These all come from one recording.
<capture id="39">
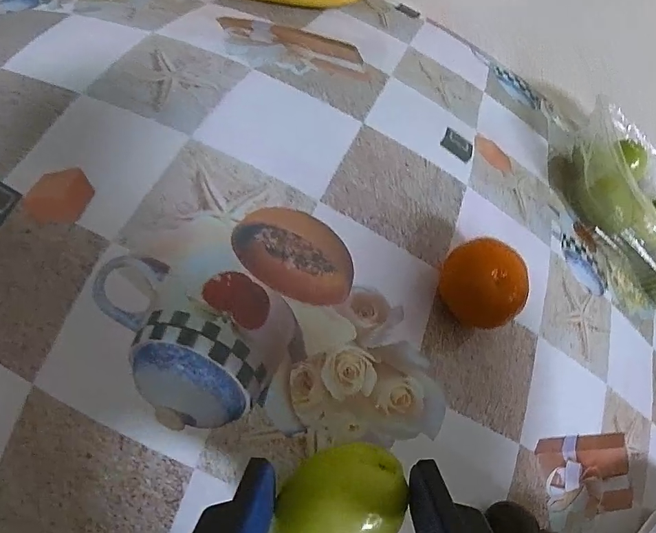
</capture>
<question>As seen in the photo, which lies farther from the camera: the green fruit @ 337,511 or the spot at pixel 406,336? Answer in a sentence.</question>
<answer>The spot at pixel 406,336 sits farther back.</answer>
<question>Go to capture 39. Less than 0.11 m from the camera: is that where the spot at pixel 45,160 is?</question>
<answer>No.</answer>
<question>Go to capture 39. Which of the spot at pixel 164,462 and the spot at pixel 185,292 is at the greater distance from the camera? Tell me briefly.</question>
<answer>Looks like the spot at pixel 185,292.</answer>
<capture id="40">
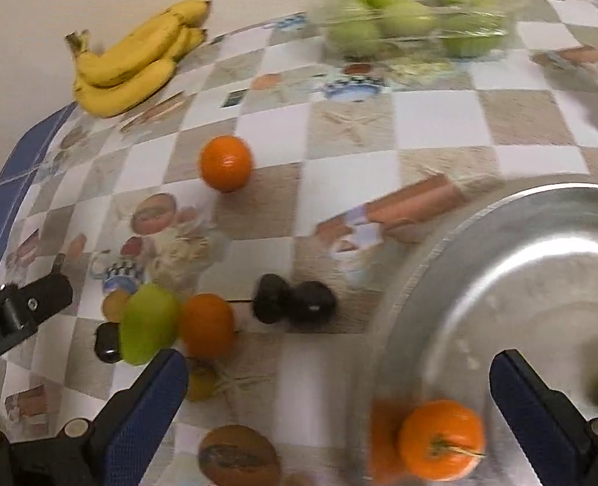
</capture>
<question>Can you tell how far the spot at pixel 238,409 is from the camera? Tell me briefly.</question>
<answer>0.186 m from the camera.</answer>
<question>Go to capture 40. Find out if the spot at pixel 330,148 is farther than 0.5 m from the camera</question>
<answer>No.</answer>
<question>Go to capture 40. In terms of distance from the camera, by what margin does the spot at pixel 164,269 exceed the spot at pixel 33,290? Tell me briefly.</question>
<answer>0.122 m, approximately.</answer>
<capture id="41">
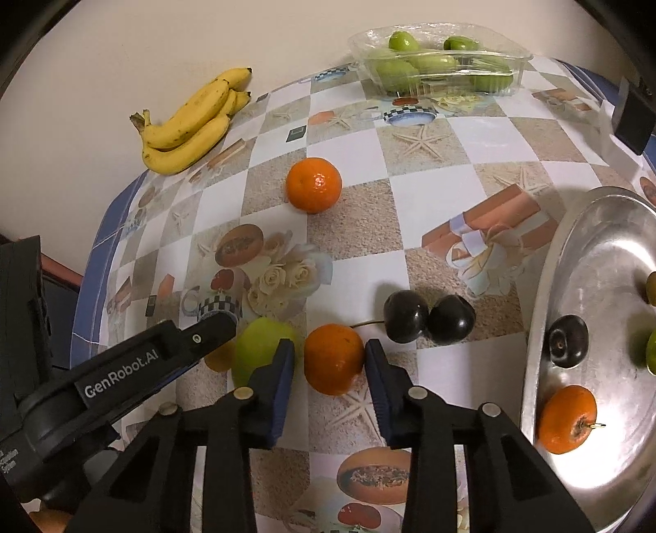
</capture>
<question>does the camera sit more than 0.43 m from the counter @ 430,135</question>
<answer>No.</answer>
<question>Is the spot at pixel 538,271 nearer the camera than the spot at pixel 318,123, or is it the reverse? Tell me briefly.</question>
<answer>Going with the spot at pixel 538,271.</answer>
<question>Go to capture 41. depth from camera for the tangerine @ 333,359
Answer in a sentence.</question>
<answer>Its depth is about 0.114 m.</answer>
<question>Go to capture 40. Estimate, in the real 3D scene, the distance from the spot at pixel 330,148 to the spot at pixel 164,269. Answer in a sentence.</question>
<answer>I get 0.151 m.</answer>
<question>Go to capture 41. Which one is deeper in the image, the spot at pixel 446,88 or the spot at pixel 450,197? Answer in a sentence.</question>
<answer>The farther one is the spot at pixel 446,88.</answer>
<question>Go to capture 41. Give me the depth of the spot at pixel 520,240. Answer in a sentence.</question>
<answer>The depth is 0.124 m.</answer>
